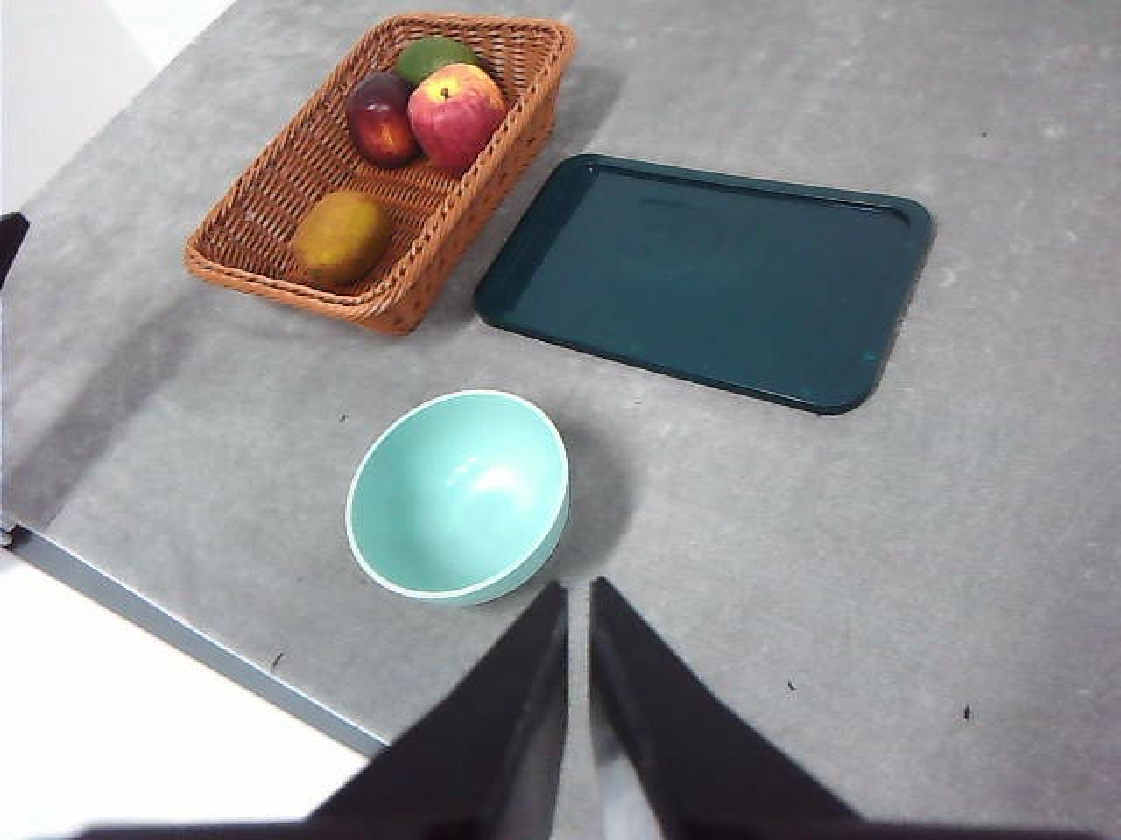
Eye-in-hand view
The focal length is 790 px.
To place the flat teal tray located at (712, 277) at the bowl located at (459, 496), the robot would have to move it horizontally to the left in the image.
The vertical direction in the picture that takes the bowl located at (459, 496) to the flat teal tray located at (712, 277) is up.
